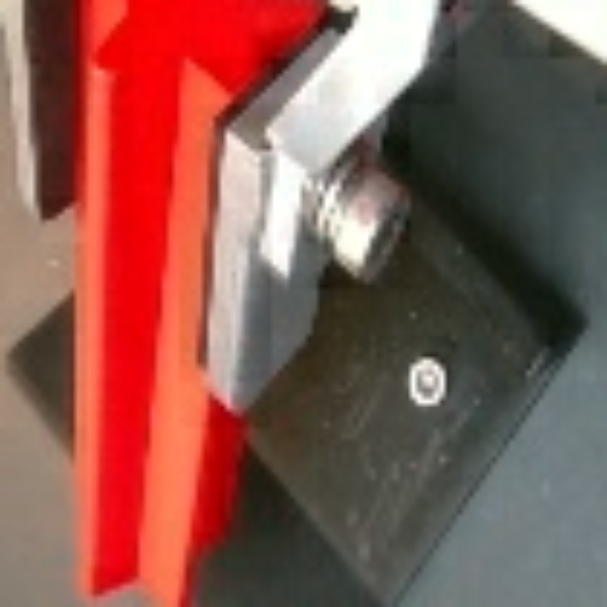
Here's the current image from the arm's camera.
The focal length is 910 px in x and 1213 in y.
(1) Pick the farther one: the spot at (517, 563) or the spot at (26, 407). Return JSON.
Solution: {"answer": "spot at (26, 407)"}
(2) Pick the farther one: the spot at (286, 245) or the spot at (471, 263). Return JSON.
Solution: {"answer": "spot at (471, 263)"}
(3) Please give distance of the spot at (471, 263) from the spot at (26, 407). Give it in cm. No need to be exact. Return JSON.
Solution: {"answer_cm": 18}
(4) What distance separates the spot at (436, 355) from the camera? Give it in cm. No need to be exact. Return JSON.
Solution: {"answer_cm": 25}
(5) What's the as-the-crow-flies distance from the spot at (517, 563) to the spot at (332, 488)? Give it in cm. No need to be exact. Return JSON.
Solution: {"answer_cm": 5}
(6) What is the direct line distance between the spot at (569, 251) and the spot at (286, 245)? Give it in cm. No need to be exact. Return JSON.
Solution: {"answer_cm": 15}
